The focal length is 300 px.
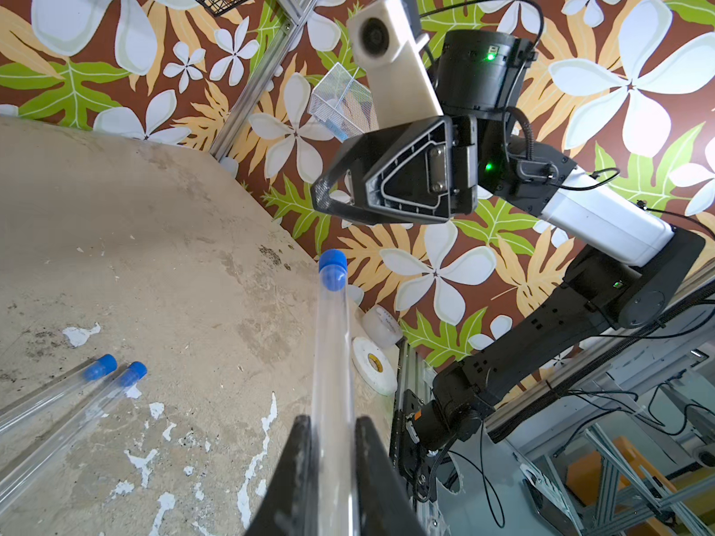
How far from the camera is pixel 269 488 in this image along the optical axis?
61 mm

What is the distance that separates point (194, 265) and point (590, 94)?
820mm

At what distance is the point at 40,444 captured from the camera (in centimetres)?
19.8

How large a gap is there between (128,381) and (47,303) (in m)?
0.105

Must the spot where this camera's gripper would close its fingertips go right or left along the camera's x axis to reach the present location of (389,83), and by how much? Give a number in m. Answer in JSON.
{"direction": "right", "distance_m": 0.031}

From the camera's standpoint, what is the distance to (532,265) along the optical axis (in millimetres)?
738

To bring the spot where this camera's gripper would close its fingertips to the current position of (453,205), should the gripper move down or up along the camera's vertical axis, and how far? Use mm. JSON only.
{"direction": "up", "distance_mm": 92}

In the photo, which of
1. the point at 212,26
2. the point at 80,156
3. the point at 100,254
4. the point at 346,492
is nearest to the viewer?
the point at 346,492

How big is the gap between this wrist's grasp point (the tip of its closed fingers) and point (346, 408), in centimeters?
0.9

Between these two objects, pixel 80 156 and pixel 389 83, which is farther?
pixel 80 156

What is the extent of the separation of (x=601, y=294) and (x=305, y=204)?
0.648 metres

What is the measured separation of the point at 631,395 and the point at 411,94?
0.859 m

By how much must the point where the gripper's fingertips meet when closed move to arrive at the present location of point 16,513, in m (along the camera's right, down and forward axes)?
(-0.206, 0.095, 0.076)

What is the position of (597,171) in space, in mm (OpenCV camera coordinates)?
(480, -184, 651)

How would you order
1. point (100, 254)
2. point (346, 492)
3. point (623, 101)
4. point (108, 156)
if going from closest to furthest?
point (346, 492) → point (100, 254) → point (108, 156) → point (623, 101)

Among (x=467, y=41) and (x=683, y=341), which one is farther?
(x=683, y=341)

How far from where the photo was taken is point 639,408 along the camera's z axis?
0.721 meters

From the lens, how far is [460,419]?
0.495 metres

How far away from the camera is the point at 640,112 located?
0.643 m

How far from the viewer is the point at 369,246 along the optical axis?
32.02 inches

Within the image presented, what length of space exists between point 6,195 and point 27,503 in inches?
11.78

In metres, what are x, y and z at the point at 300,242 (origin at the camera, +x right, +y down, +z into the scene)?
(-0.167, -0.070, 0.857)

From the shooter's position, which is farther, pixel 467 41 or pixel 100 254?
pixel 100 254

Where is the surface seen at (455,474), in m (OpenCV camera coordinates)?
(0.175, 0.353, 0.570)

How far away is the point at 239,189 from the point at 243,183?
121 millimetres

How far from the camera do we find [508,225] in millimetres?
730

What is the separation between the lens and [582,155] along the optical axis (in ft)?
2.226
